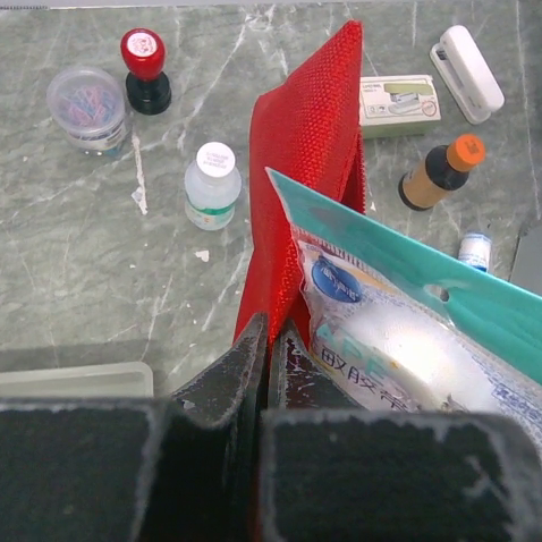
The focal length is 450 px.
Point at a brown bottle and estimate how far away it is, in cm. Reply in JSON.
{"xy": [442, 174], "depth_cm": 40.5}
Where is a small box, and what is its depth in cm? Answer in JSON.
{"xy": [399, 104], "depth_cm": 45.2}
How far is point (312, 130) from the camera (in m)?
0.113
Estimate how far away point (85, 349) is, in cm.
37.4
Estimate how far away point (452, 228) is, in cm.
47.8
